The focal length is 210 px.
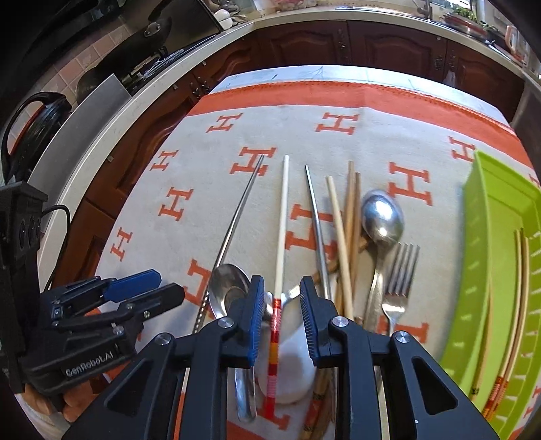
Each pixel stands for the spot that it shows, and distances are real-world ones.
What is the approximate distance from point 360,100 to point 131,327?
36.4cm

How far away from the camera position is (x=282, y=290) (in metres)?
0.159

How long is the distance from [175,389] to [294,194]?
0.181 meters

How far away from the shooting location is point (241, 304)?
94 mm

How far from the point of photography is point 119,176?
0.330 meters

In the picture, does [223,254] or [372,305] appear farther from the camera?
[223,254]

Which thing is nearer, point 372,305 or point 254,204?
point 372,305

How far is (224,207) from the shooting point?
8.39 inches

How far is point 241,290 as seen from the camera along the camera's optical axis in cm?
16.4

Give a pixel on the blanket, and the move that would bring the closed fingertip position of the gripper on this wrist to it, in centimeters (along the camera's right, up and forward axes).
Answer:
(189,169), offset (-12.6, 12.3, 13.0)

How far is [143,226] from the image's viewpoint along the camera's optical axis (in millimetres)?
239

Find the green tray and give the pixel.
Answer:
(487,244)

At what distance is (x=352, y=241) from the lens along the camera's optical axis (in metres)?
0.151

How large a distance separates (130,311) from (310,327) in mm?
114

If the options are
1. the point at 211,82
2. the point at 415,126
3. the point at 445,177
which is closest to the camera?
the point at 445,177

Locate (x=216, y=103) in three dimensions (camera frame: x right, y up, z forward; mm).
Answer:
(-125, 254, 336)

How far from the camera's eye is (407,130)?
7.91 inches

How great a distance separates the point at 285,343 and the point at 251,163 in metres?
0.190

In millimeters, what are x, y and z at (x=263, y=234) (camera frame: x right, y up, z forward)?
(-15, -2, 188)
